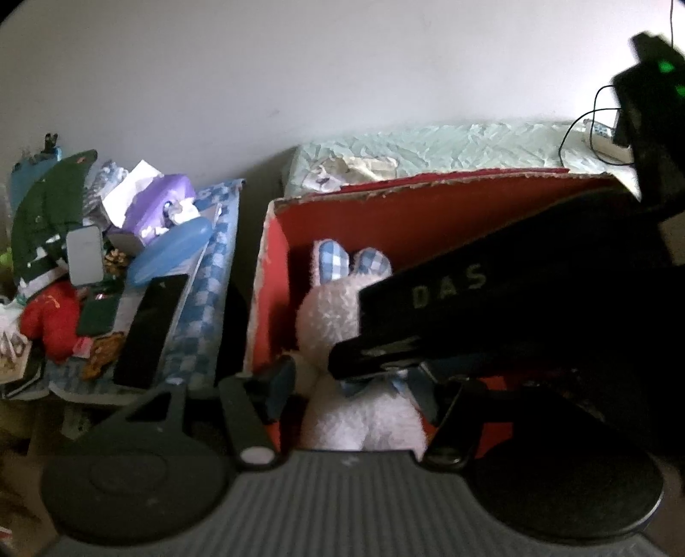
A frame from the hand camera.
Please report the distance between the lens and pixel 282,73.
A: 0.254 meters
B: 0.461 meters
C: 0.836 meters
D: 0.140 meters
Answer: B
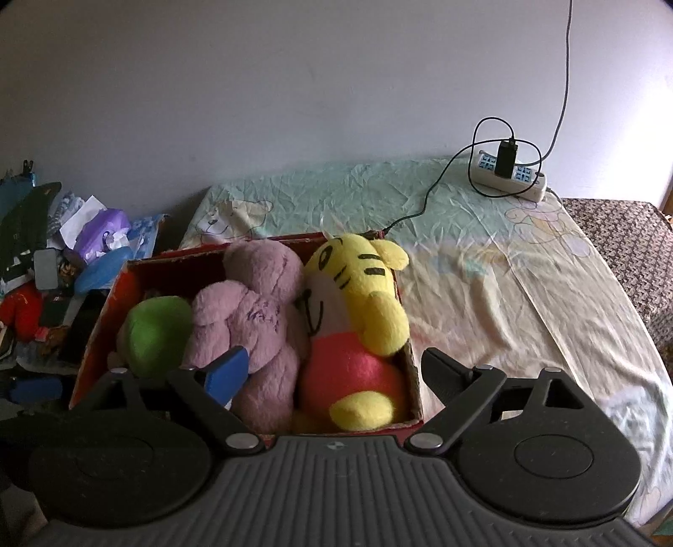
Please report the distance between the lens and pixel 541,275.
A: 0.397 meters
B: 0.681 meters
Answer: A
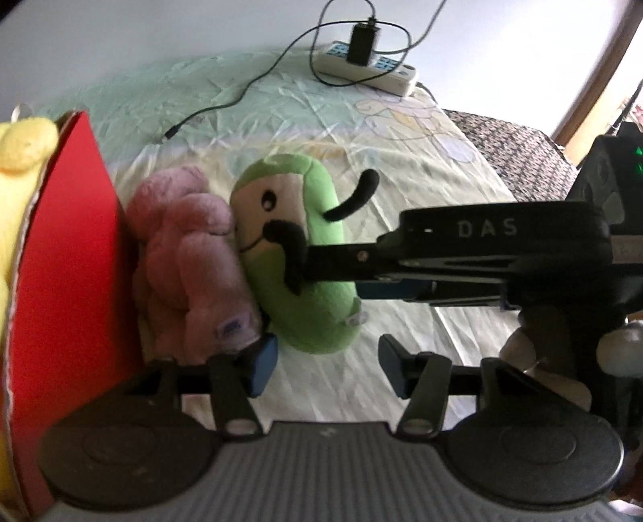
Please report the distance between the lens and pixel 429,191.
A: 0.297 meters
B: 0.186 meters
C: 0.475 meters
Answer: A
